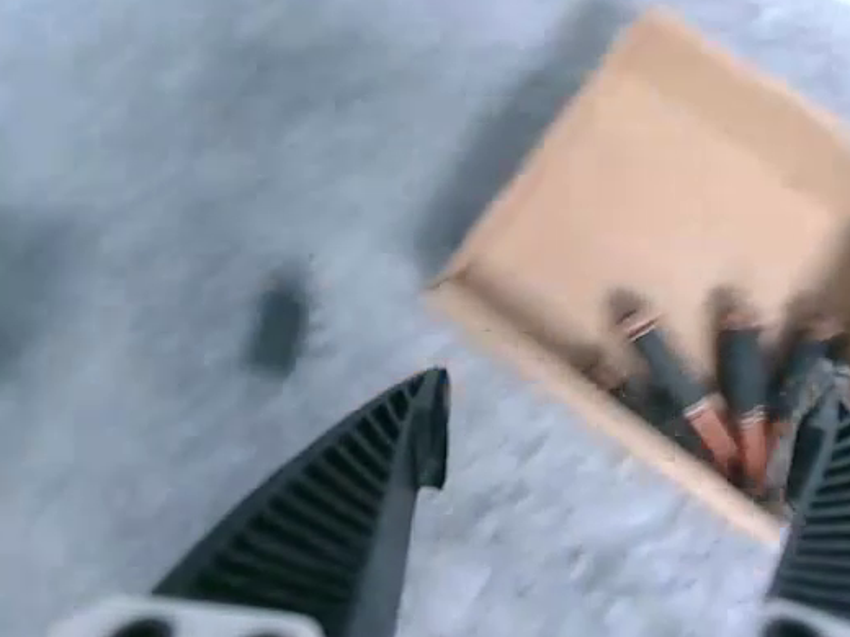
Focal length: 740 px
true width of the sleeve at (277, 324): 2 centimeters.
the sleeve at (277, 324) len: 4 centimeters.
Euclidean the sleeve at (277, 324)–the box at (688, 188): 18 centimeters.
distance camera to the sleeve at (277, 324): 29 centimeters.
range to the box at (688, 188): 33 centimeters.
